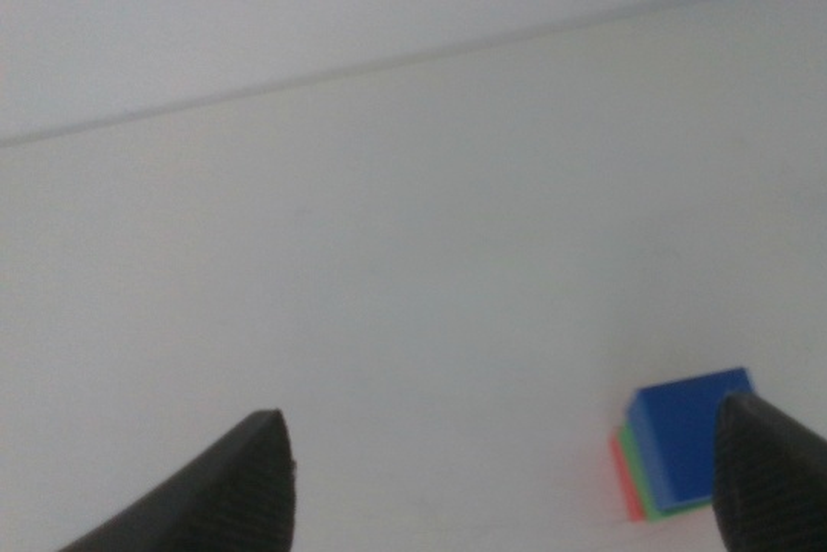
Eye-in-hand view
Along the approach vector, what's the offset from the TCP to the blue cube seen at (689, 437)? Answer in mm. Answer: 160 mm
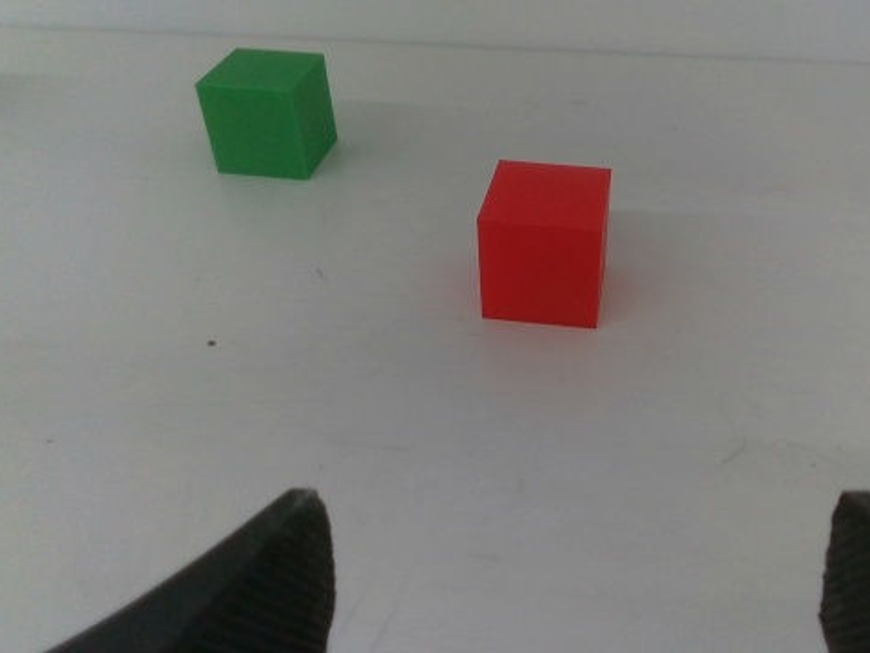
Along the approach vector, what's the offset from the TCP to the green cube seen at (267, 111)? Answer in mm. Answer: 336 mm
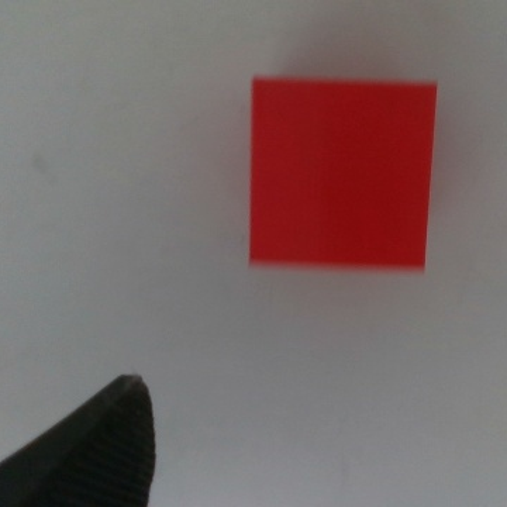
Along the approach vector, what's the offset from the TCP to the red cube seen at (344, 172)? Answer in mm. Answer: 69 mm
